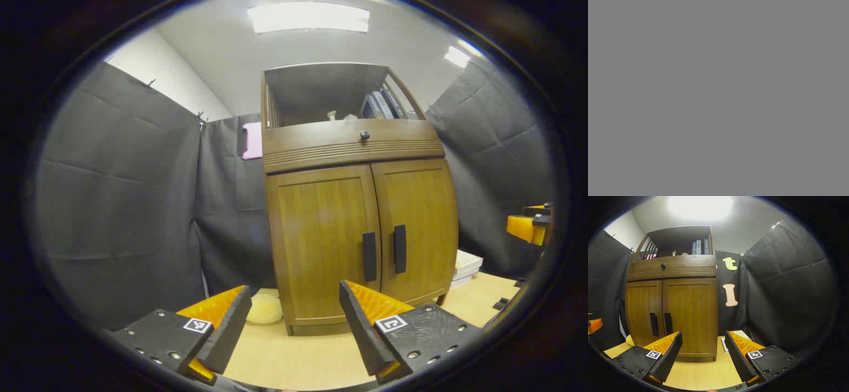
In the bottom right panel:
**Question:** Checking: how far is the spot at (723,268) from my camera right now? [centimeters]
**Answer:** 120.9

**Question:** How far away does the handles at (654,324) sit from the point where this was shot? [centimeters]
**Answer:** 33.3

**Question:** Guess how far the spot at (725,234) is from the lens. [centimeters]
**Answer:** 117.0

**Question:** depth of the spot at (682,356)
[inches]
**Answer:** 17.6

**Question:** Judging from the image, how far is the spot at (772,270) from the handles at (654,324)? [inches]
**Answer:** 42.4

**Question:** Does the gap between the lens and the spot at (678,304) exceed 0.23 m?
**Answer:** yes

